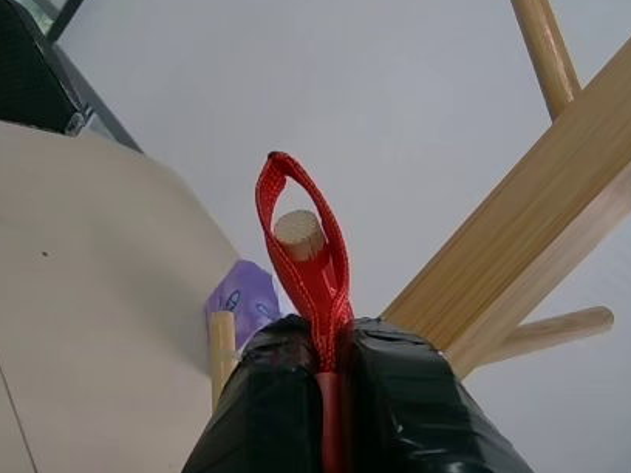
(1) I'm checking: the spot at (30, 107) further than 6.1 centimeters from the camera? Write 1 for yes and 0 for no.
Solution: 1
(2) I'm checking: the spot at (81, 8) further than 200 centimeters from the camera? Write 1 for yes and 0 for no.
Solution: 0
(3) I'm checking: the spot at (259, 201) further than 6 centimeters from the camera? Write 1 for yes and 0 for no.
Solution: 1
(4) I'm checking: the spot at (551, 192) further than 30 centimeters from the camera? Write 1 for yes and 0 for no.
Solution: 0
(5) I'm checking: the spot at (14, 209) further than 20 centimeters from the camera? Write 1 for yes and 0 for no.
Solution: 1
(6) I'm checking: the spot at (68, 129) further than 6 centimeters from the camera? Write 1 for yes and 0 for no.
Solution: 1
